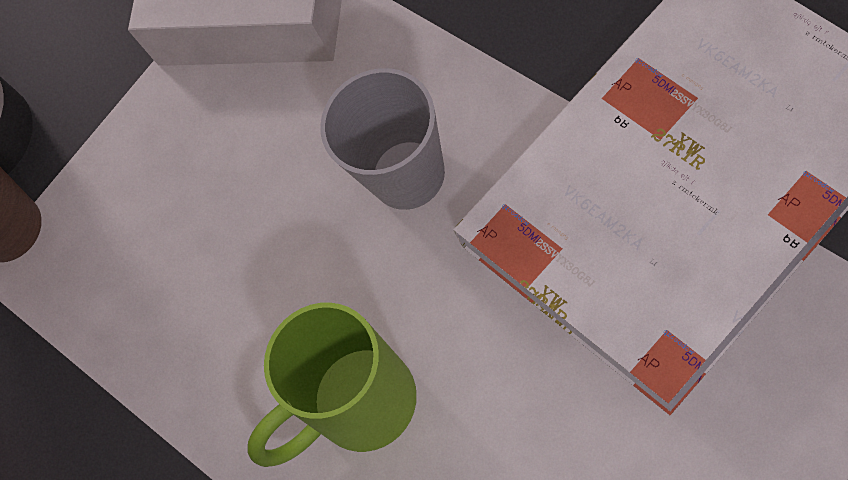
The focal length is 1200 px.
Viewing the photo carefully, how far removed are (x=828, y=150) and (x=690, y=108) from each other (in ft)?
0.279

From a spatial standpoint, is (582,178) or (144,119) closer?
(582,178)

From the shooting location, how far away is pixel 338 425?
0.670 metres

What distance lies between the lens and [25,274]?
2.741ft

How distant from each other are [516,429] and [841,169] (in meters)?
0.245

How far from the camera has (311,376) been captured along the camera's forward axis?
73.8 centimetres

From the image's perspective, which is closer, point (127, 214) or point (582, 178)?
point (582, 178)

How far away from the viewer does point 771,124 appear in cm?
72.0

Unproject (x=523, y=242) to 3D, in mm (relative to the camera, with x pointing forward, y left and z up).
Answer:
(728, -60, -2)

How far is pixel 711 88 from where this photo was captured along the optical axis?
737mm

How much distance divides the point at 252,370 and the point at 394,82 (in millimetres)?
206

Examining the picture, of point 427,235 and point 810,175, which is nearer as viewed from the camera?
point 810,175

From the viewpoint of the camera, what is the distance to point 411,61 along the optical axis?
0.828 m

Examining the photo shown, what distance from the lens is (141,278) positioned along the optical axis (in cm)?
81.4

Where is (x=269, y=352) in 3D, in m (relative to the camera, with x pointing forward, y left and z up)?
(0.672, 0.087, -0.063)

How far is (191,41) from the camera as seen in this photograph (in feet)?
2.736

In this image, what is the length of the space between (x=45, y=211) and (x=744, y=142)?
48.0 centimetres

